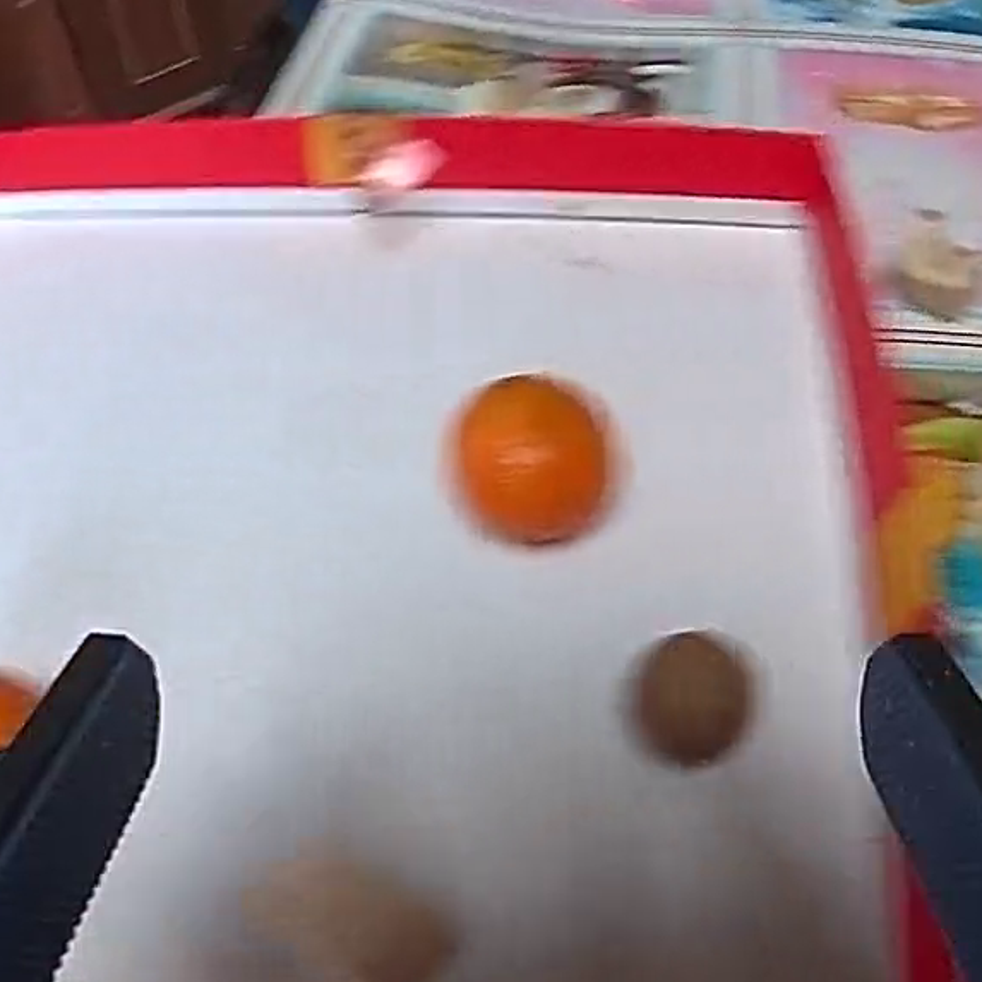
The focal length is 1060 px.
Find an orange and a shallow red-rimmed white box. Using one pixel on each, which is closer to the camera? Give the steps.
Orange: pixel (530, 437), depth ≈ 19.6 cm
Shallow red-rimmed white box: pixel (139, 383), depth ≈ 24.6 cm
Compare the depths: 19.6 < 24.6
Answer: orange
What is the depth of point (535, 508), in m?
0.197
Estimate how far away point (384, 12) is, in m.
0.369
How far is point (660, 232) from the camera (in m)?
0.277
